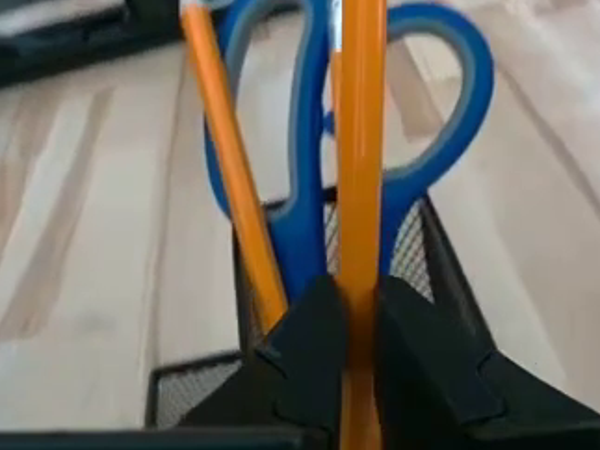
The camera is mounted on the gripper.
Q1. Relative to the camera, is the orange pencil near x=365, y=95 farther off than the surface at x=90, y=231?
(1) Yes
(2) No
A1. 2

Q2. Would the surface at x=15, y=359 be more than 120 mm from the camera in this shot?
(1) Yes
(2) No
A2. 1

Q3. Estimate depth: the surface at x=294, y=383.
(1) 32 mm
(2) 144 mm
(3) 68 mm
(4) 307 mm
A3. 3

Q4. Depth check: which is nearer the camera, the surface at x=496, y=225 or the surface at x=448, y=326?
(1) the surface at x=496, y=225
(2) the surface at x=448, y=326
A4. 2

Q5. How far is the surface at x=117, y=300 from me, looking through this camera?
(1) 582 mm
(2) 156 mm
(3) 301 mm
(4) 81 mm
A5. 3

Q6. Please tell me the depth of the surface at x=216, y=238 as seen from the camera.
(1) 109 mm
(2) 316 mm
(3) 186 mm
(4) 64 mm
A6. 2

